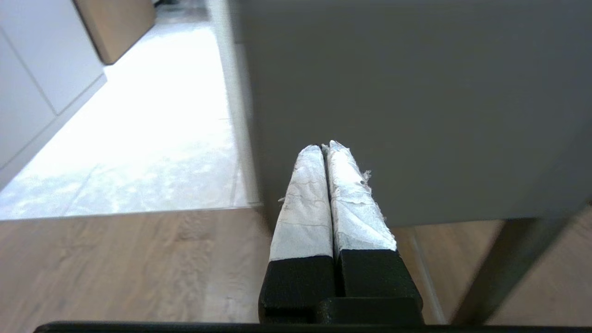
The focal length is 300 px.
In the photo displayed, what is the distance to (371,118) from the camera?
23.0cm

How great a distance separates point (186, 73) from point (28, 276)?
1.415 m

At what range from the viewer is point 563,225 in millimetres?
357

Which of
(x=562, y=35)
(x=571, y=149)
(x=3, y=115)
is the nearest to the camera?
(x=562, y=35)

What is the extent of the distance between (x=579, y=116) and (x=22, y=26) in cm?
189.5

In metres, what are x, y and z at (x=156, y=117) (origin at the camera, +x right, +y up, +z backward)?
(-0.726, 0.273, -1.548)

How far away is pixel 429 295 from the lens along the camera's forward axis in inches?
32.48

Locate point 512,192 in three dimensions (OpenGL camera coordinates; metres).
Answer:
(0.221, -0.023, -0.302)

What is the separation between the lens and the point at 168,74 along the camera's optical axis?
193.3 centimetres

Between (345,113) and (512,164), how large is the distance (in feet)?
0.573

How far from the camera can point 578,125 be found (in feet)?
0.810

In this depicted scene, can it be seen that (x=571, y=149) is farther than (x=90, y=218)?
No

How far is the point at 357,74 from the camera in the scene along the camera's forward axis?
20.5 cm

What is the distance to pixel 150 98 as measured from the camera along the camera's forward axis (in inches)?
66.98

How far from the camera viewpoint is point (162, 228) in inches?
40.06

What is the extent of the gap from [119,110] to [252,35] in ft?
5.637

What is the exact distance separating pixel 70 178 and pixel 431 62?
142.8 cm

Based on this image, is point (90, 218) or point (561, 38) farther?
point (90, 218)

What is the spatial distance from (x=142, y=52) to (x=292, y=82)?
249.8 cm

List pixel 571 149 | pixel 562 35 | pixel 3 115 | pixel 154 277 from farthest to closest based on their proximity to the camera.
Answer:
pixel 3 115 > pixel 154 277 > pixel 571 149 > pixel 562 35

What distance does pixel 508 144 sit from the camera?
257mm

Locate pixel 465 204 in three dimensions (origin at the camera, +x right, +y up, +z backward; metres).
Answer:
(0.177, -0.036, -0.311)

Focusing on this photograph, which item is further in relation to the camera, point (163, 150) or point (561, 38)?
point (163, 150)
